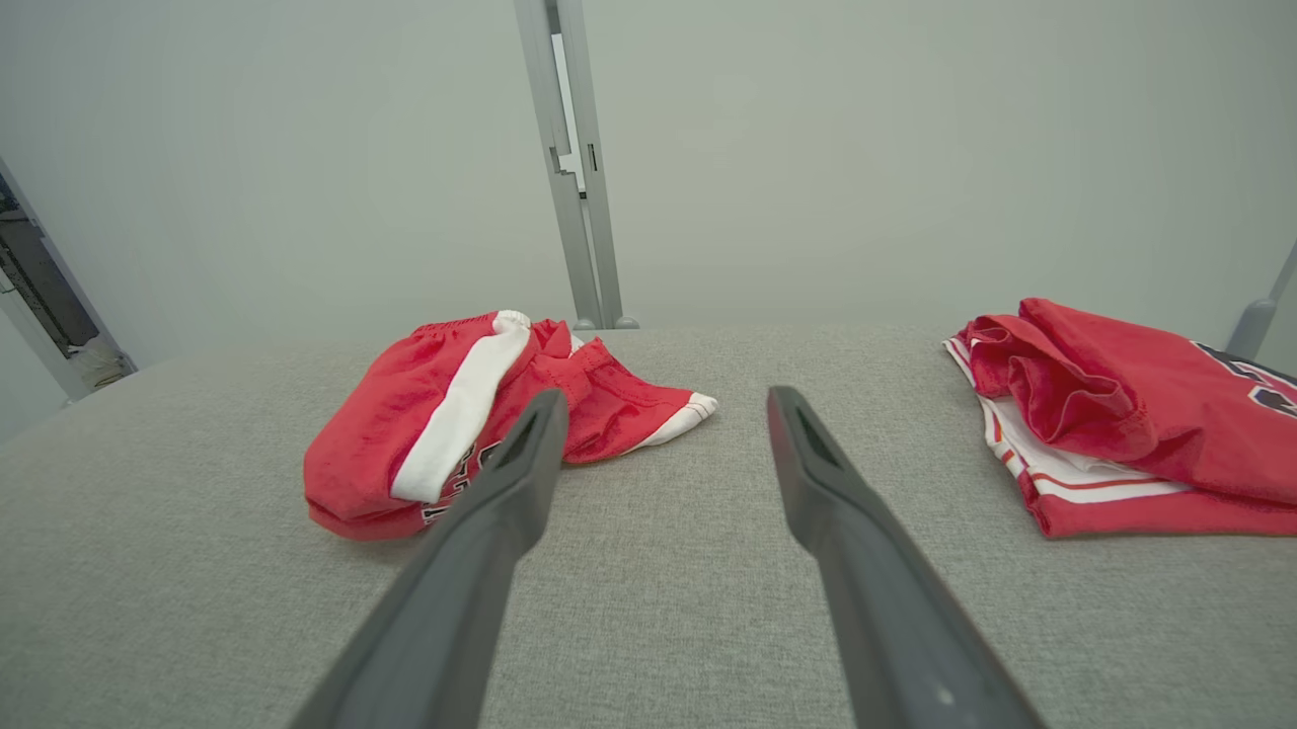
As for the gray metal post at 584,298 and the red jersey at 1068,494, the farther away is the gray metal post.
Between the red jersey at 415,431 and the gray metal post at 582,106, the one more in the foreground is the red jersey.
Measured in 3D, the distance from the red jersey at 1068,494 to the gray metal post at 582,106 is six hundred sixty-six millimetres.
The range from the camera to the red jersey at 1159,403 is two hundred thirty-five millimetres.
